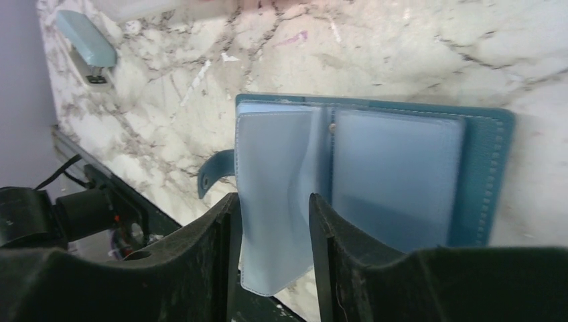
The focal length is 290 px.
Q1. Compare the depth of the spot at (287, 172) and the spot at (528, 49); which is closer to the camera? Format: JSON
A1. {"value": "spot at (528, 49)"}

Q2. i need the depth for the spot at (351, 121)
[millimetres] Format: JSON
A2. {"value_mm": 138}

Q3. How far is the spot at (29, 162) from where the picture was taken in millimetres? Format: JSON
A3. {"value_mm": 566}

Q4. What's the depth of the spot at (345, 113) in this frame in millimetres? Format: JSON
A4. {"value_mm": 140}

Q5. Find the distance between the spot at (308, 166) and the camera. [millimetres] Format: JSON
A5. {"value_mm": 150}

Q6. what is distance of the spot at (118, 111) to the camera
[millimetres] Format: JSON
A6. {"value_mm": 349}

